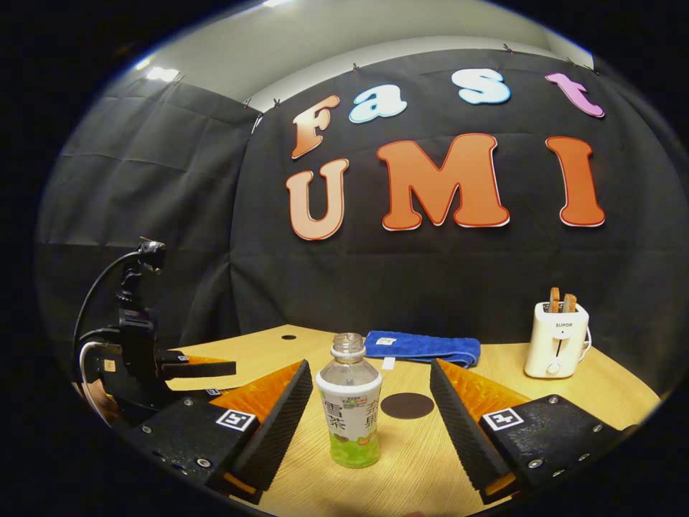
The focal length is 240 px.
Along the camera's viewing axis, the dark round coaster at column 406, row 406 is 12 inches out.
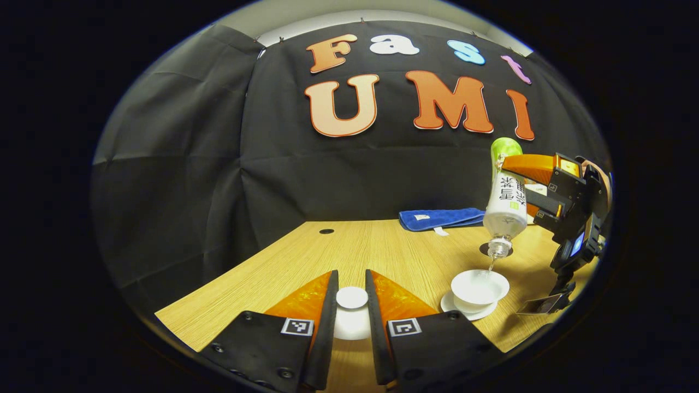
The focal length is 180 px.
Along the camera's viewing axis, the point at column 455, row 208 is 26 inches out.
